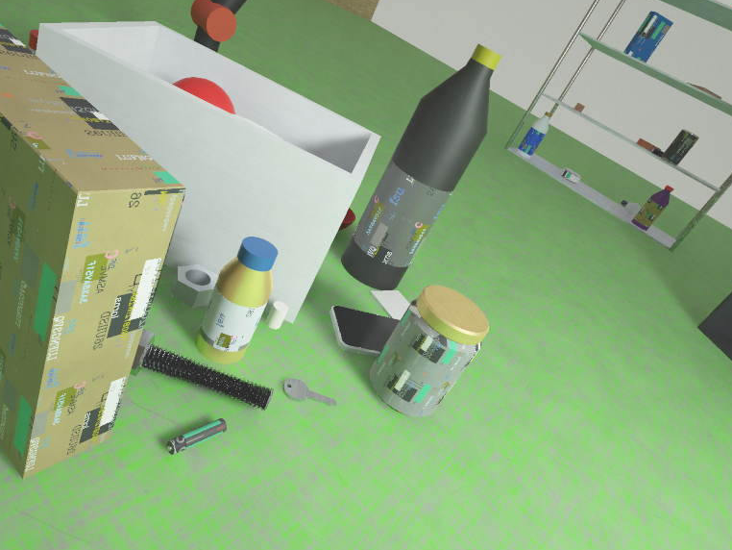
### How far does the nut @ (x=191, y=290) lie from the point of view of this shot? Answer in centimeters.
47.4 centimetres

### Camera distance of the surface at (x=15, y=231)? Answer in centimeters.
24.1 centimetres

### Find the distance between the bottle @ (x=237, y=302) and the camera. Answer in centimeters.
40.7 centimetres

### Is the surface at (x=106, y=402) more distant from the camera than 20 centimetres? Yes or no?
yes

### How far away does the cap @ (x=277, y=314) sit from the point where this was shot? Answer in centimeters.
50.0 centimetres

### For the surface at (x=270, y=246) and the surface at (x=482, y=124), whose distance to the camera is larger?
the surface at (x=482, y=124)

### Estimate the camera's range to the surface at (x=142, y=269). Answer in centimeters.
26.2 centimetres

